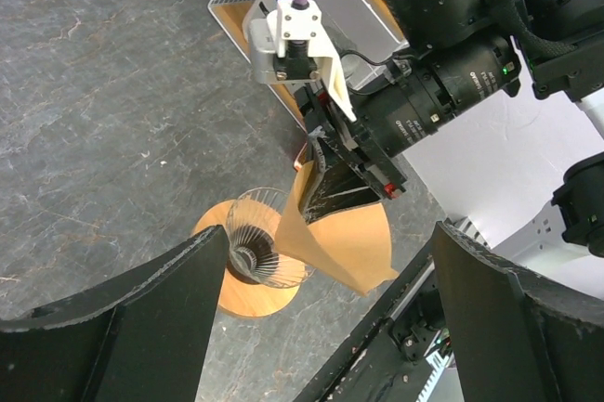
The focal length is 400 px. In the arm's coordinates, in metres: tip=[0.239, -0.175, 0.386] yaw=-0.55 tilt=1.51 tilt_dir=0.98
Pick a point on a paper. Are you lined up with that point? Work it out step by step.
Paper: at (342, 244)
Spot straight below the gripper: (122, 379)
Offset right in the image ≈ 0.110 m
Offset up in the image ≈ 0.086 m
Image right, in the arm's axes = (cos(yaw), sin(yaw)) = (cos(-0.55), sin(-0.55)) = (0.853, -0.523)
Image up, in the arm's axes = (-sin(yaw), cos(yaw)) = (0.523, 0.853)
Move = offset right × image right + offset up × image up = 0.110 × (0.853, -0.523) + 0.086 × (0.523, 0.853) = (0.139, 0.016) m
Goal = tip + move = (0.239, -0.175) + (0.139, 0.016) = (0.378, -0.159) m
Distance to move = √(0.139² + 0.016²) = 0.140 m
Lined up (within 0.02 m)? 0.140 ≥ 0.02, so no
